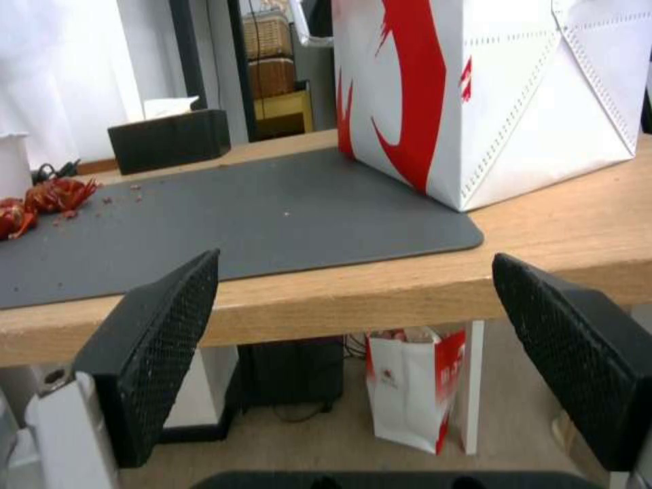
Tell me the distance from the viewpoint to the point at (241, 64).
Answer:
141.2 centimeters.
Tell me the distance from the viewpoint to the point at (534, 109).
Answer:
26.8 centimeters.
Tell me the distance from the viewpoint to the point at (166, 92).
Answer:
99.1 centimeters.
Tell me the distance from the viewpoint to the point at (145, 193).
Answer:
51.6 centimeters.
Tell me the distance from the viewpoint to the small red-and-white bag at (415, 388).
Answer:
96.3 centimeters.
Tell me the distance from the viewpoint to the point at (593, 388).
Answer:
7.7 centimeters.
